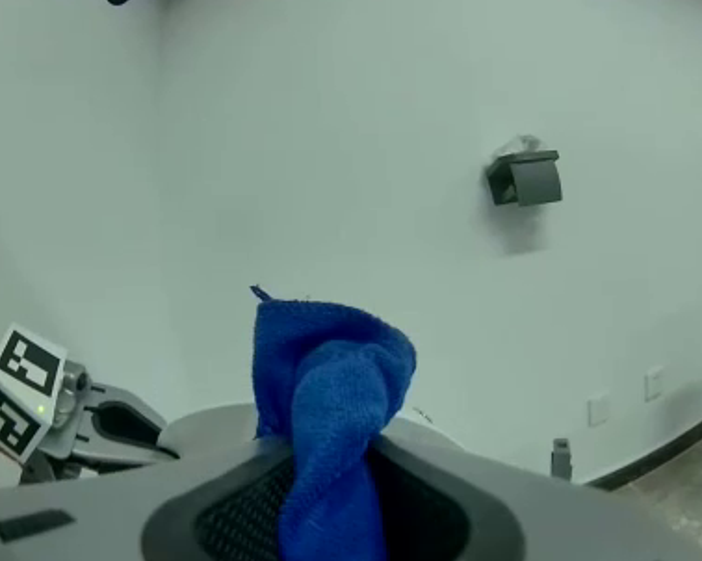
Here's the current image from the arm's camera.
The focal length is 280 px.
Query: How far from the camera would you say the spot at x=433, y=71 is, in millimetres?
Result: The spot at x=433, y=71 sits about 764 mm away.
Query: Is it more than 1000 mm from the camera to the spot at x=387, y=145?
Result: No.
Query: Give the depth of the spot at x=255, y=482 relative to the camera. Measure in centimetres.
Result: 6.2 cm, roughly.
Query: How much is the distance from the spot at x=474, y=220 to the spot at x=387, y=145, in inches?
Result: About 12.7 in apart.
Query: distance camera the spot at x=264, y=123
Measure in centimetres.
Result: 81.6 cm, roughly.
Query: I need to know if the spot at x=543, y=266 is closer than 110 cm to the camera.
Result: Yes.
